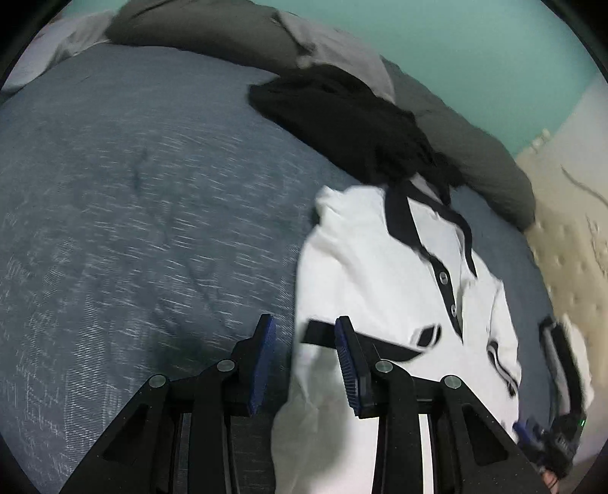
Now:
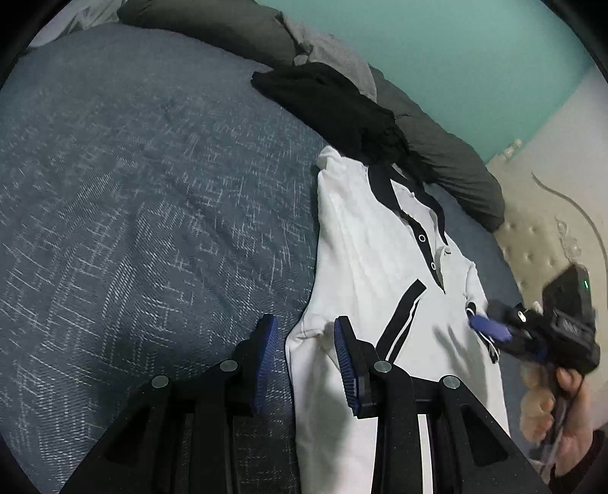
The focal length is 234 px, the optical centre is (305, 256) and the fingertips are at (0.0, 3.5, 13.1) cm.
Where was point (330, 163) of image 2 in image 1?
[327, 216]
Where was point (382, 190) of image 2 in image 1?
[399, 221]
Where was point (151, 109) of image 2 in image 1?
[120, 168]
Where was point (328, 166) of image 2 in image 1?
[324, 220]
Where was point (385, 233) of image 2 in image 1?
[398, 280]
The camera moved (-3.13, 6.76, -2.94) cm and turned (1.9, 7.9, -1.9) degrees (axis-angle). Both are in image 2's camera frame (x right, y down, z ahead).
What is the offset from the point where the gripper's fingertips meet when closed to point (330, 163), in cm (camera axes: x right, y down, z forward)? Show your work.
Same point in image 1: (327, 216)
Lens distortion: too large to triangulate
Depth ≈ 23.5 cm
Right of the camera ≈ 2.7 cm
Down from the camera ≈ -10.0 cm
From the fingertips = (right, down, depth) − fingertips = (2.7, -10.0, 23.5) − (0.0, 3.5, 13.1) = (2.7, -13.5, 10.4) cm
Is that point where the fingertips would close? no
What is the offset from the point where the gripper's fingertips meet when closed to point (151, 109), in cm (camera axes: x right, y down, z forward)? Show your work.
Same point in image 1: (120, 168)
Lens distortion: large, but it mostly cancels out here
Without the rotation = (120, 168) rotated by (-1.9, -7.9, 1.9) degrees = (67, 159)
Parallax in x = 67 − 151 = -84 px
Pixels from centre = 67 − 305 = -238 px
Depth = (focal length × move right − pixels from centre × move ahead) / parallax = (234 × (-3.13) − (-238) × (-2.94)) / (-84) = (-732.42 − 699.72) / (-84) = -1432.14 / (-84) = 17.0 cm
Right of the camera ≈ -16.3 cm
Down from the camera ≈ -15.6 cm
From the fingertips = (right, down, depth) − fingertips = (-16.3, -15.6, 17.0) − (0.0, 3.5, 13.1) = (-16.3, -19.1, 3.9) cm
Is that point where the fingertips would close? no
